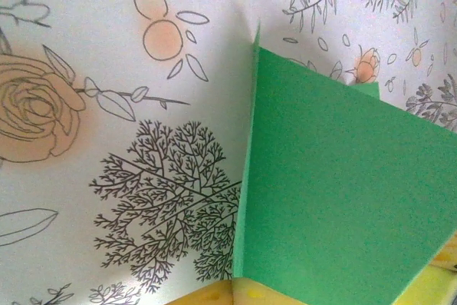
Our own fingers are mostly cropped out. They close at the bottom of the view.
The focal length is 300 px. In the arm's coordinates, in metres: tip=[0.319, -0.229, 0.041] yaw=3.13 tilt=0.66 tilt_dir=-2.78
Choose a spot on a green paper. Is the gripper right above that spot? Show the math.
Green paper: at (357, 183)
Going straight down, the gripper lands at: (195, 264)
Error right in the picture: about 0.029 m
Error up in the picture: about 0.034 m
Picture right, in the arm's axes = (cos(yaw), sin(yaw)) = (cos(3.13), sin(3.13)) = (-1.000, 0.012)
Picture up, in the arm's axes = (-sin(yaw), cos(yaw)) = (-0.012, -1.000)
Move = error right * picture right + error up * picture up = 0.029 * (-1.000, 0.012) + 0.034 * (-0.012, -1.000) = (-0.029, -0.034) m
Goal = tip + move = (0.319, -0.229) + (-0.029, -0.034) = (0.290, -0.263) m
Length of the move = sqrt((-0.029)^2 + (-0.034)^2) = 0.045 m
Lined up (within 0.02 m)? 0.045 >= 0.02, so no
